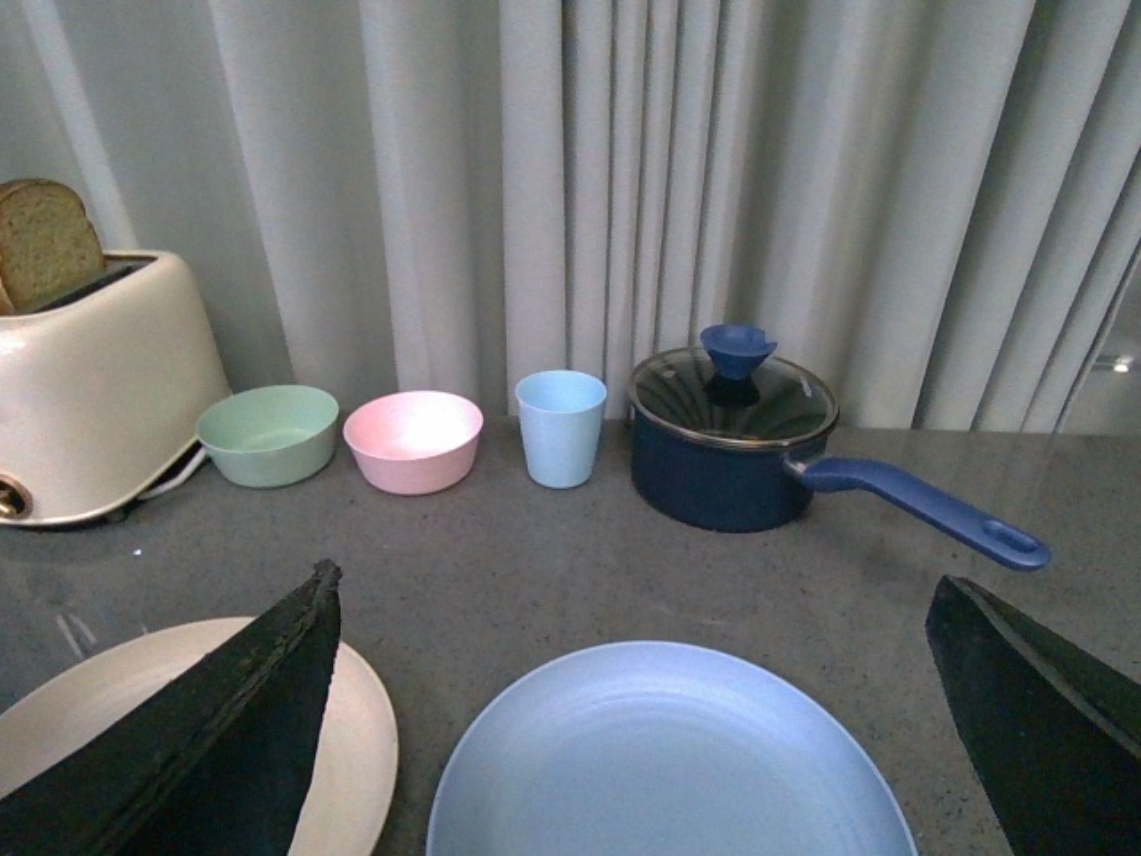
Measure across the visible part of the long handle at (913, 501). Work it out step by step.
Real size ≈ 16.5 cm
Edges: (807, 460), (1049, 555)
Size in pixels = sqrt((1049 - 807)^2 + (555 - 460)^2) = 260 px
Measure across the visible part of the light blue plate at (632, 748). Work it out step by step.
Real size ≈ 20.8 cm
Edges: (455, 749), (861, 749)
Size in pixels = 861 - 455 = 406 px
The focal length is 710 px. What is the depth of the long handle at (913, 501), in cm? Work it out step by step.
Distance = focal length * real size / size in pixels = 710 * 16.5 / 260 = 45.1 cm
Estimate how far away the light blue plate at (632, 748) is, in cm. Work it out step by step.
Distance = focal length * real size / size in pixels = 710 * 20.8 / 406 = 36.4 cm
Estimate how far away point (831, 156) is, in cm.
58.7
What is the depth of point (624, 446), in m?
0.666
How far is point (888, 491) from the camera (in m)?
0.463
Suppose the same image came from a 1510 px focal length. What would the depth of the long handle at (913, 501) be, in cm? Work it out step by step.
Distance = focal length * real size / size in pixels = 1510 * 16.5 / 260 = 95.8 cm
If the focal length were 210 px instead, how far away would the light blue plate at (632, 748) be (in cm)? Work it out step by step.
Distance = focal length * real size / size in pixels = 210 * 20.8 / 406 = 10.8 cm
